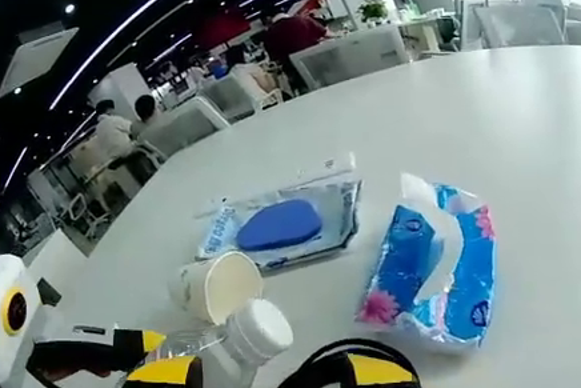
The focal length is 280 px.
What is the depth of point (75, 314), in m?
0.51
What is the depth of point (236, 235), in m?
0.38
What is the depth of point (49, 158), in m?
4.29
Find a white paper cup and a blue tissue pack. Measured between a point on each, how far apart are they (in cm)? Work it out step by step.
White paper cup: pixel (212, 287), depth ≈ 25.0 cm
Blue tissue pack: pixel (429, 291), depth ≈ 15.1 cm
Offset across the image ≈ 14.9 cm
Depth offset = 25.0 - 15.1 = 9.9 cm
Total distance = √(offset across the image² + depth offset²) = √(14.9² + 9.9²) = 17.9 cm
